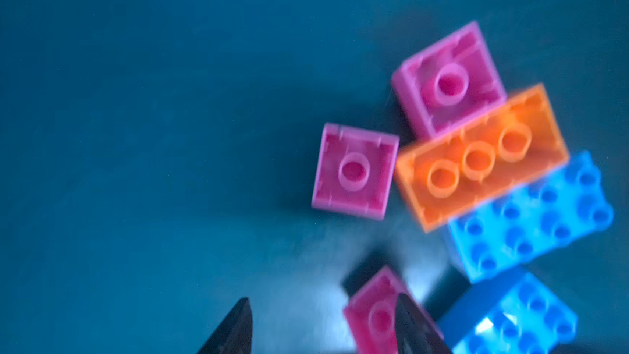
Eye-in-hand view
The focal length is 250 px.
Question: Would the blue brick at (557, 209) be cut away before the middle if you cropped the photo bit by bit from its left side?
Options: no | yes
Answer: no

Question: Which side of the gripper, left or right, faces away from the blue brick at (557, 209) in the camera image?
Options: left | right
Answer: left

